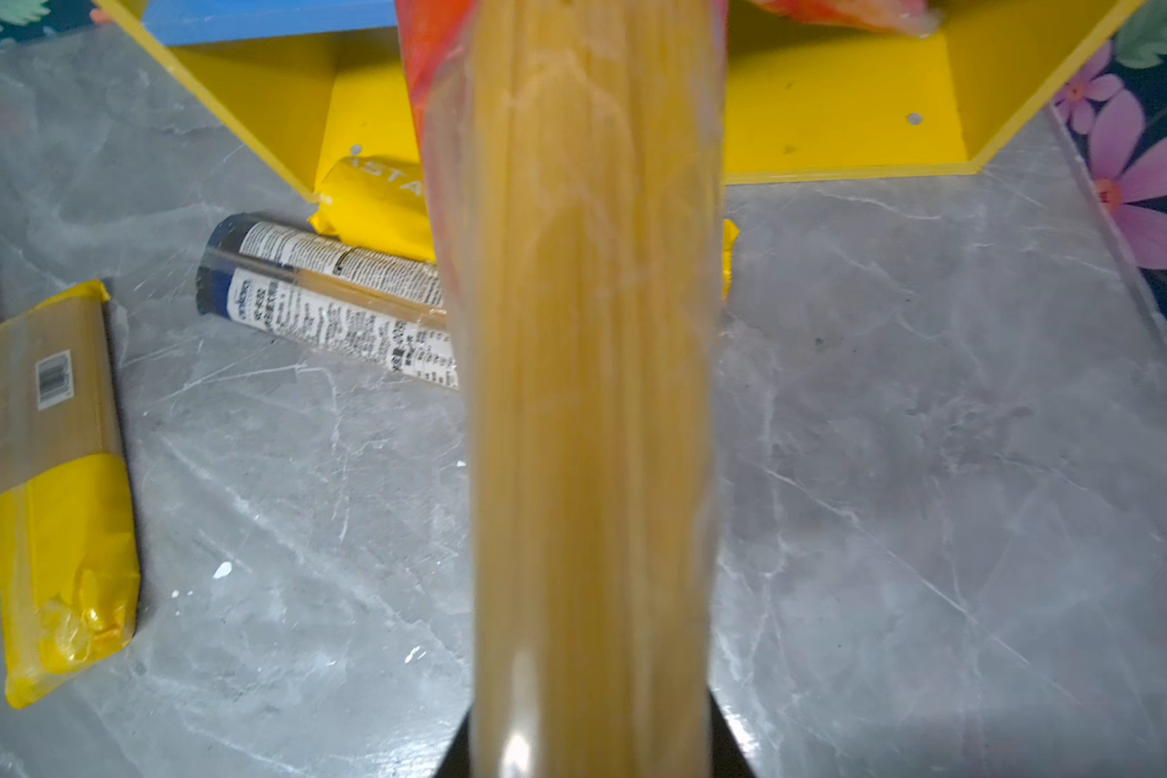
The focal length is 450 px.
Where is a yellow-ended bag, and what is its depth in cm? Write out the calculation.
Position in the image: (66, 529)
Endpoints: (54, 297), (74, 673)
Span in pixels = √((74 - 54)² + (673 - 297)²) = 377 px
Physical span ≈ 25.9 cm
Distance = focal length · physical span / span in pixels = 450 · 25.9 / 377 = 30.9 cm
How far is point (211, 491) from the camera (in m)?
0.326
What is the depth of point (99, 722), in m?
0.296
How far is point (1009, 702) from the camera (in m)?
0.247
